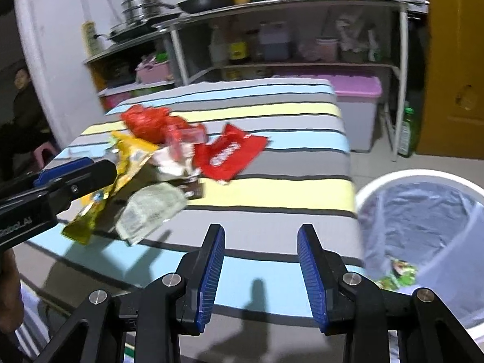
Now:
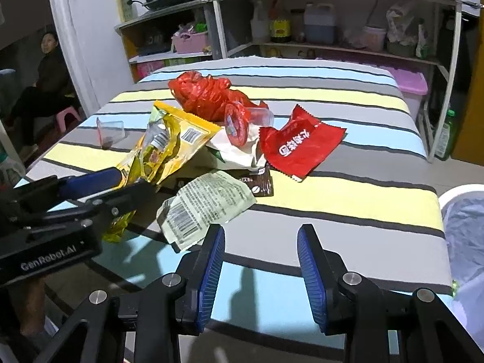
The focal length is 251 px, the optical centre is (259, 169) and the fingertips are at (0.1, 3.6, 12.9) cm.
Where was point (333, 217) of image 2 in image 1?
[249, 209]
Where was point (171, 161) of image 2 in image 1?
[123, 177]
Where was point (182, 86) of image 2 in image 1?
[130, 117]
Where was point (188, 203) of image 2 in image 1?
[136, 208]
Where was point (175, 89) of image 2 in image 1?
[126, 120]
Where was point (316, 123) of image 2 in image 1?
[244, 135]
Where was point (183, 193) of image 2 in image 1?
[132, 201]
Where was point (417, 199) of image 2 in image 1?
[330, 188]
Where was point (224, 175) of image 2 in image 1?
[164, 185]
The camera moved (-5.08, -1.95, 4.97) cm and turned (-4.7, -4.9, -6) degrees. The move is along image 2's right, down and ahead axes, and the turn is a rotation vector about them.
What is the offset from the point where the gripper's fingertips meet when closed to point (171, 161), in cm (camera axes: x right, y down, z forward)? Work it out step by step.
Match in image 1: (123, 177)
Lens distortion: too large to triangulate
Depth ≈ 20.1 cm
Right of the camera ≈ -7.3 cm
Down from the camera ≈ -0.7 cm
From the fingertips = (right, down, depth) − fingertips = (-7.3, -0.7, 20.1) − (0.1, 3.6, 12.9) = (-7.4, -4.3, 7.2) cm
Between the fingers? no
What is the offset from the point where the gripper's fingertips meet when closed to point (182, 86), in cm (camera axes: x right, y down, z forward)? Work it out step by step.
Match in image 1: (130, 117)
Lens distortion: too large to triangulate
Depth ≈ 23.7 cm
Right of the camera ≈ -7.8 cm
Down from the camera ≈ -8.4 cm
From the fingertips = (right, down, depth) − fingertips = (-7.8, -8.4, 23.7) − (0.1, 3.6, 12.9) = (-7.9, -12.0, 10.8) cm
Between the fingers? no
